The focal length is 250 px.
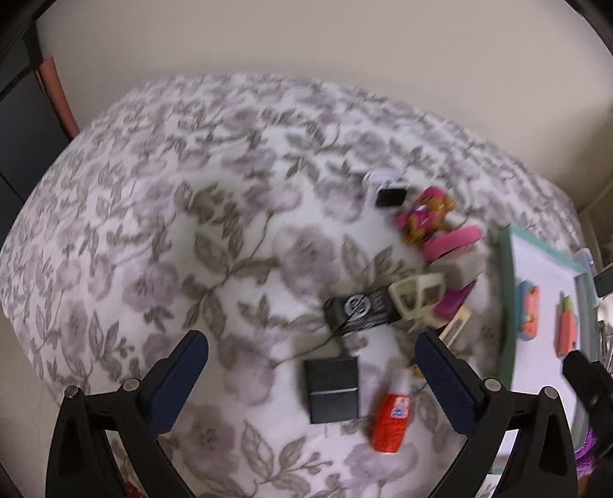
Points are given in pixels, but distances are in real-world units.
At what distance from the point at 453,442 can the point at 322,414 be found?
5.50 inches

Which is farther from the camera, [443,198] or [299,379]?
[443,198]

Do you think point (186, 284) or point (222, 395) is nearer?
point (222, 395)

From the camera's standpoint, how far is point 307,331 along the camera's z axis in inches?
7.77

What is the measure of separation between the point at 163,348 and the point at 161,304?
42 millimetres

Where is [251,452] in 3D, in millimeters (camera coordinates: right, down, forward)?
(-45, 162, 144)

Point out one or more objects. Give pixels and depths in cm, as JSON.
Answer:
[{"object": "dark box", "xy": [333, 390], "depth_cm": 15.0}]

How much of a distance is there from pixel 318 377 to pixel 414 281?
0.111 meters

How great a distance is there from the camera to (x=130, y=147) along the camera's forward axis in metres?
0.322

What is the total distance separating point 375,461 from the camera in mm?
141

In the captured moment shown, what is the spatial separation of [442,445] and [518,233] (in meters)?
0.268

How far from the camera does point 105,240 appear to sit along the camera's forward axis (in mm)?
232

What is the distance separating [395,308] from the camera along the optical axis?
0.189 m

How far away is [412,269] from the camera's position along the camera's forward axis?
228 mm

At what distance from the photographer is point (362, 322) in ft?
0.596

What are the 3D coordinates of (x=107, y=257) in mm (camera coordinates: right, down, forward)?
(-235, 6, 221)

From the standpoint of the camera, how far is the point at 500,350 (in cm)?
18.2
